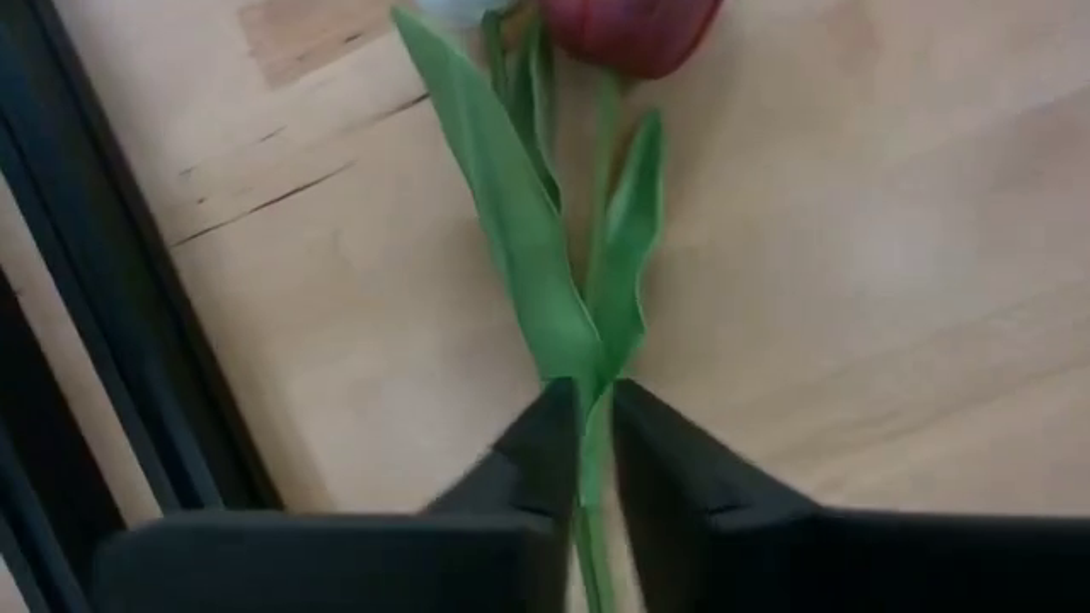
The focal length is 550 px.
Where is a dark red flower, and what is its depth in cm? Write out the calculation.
Pixel: (637, 36)
Opposite edges: (554, 39), (702, 39)
Apparent size = 702 - 554 = 148 px
Real size ~ 3.4 cm
Depth = focal length * real size / apparent size = 550 * 3.4 / 148 = 12.6 cm
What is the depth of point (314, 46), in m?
0.161
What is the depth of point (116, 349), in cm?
16.9
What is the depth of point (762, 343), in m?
0.156
